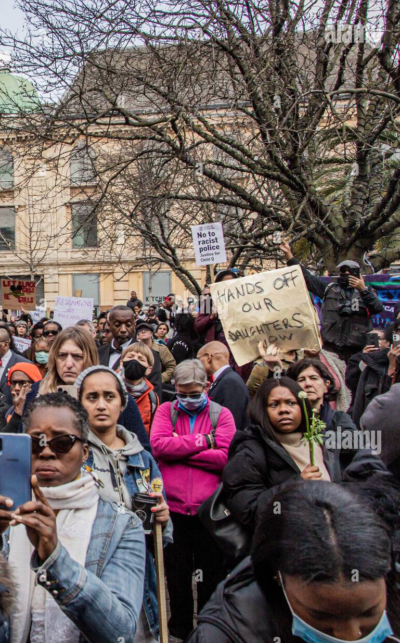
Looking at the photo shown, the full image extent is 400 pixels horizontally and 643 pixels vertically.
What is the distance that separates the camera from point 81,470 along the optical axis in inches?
97.5

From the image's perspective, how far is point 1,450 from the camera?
1923 millimetres

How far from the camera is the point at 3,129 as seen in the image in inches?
360

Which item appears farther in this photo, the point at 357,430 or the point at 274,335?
the point at 274,335

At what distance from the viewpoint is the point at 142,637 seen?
2.60 metres

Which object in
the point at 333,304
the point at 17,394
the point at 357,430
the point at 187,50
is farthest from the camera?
the point at 187,50

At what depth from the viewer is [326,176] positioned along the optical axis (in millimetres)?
16447

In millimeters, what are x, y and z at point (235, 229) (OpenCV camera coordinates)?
(763, -1985, 15188)

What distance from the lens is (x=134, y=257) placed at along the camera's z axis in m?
33.9

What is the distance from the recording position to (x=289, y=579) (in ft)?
5.69

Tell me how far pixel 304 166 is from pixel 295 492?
319 inches

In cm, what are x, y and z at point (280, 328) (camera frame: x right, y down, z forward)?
(61, 6, 530)

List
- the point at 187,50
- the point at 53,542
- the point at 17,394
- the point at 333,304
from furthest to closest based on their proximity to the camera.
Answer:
the point at 187,50, the point at 333,304, the point at 17,394, the point at 53,542

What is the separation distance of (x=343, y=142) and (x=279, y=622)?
7.57m

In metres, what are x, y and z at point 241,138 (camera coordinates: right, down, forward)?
(0.64, -2.80, 10.77)

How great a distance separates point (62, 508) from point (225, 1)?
7.28 metres

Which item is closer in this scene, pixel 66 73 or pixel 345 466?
pixel 345 466

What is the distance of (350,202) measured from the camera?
936 centimetres

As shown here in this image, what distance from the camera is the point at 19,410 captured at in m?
4.52

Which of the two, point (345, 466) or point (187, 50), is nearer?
point (345, 466)

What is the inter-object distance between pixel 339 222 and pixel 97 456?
7384mm

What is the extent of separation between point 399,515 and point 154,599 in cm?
105

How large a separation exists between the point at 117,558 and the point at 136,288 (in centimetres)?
3460
